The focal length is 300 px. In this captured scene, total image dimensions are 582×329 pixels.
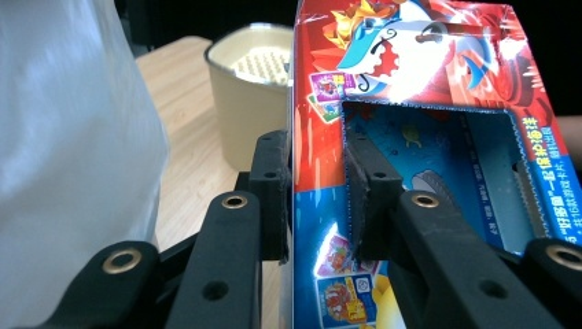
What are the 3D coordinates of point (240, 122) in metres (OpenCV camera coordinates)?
(-0.049, -0.042, 0.301)

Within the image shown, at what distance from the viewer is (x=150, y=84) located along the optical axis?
0.477 meters

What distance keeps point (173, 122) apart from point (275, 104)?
0.670 feet

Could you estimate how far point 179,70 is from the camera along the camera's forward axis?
1.706 feet

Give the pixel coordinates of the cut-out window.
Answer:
(438, 170)

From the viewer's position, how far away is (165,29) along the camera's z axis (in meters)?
1.444

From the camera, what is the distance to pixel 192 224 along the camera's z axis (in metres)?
0.298

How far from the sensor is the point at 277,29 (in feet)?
1.189

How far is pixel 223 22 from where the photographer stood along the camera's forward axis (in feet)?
4.492

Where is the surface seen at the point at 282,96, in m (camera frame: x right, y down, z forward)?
(-0.007, -0.060, 0.266)

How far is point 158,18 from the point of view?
140.2 centimetres

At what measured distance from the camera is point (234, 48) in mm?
338

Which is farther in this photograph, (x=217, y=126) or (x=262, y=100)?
(x=217, y=126)

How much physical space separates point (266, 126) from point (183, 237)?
135mm

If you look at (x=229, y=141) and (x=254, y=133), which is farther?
(x=229, y=141)

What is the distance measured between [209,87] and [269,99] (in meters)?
0.259

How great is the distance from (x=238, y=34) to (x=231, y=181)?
0.558 ft

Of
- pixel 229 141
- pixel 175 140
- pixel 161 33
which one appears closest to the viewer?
pixel 229 141
